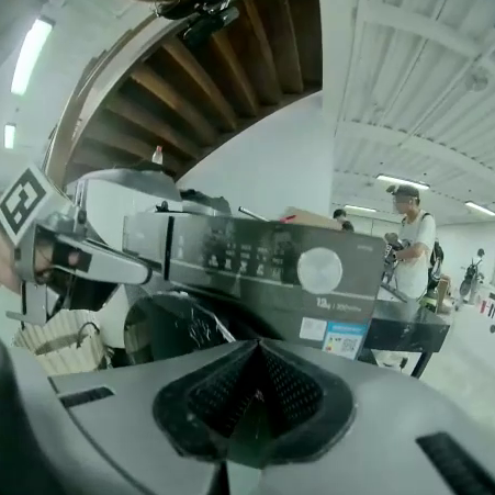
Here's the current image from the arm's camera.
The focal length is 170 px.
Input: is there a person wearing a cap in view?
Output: Yes, on the right.
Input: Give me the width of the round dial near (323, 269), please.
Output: 7 centimeters
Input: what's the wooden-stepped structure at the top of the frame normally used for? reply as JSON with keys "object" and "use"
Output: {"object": "staircase", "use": "walking up and down between floors"}
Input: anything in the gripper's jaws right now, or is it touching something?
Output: I can't see anything held in the jaws, though a dark appliance panel is right in front of them.
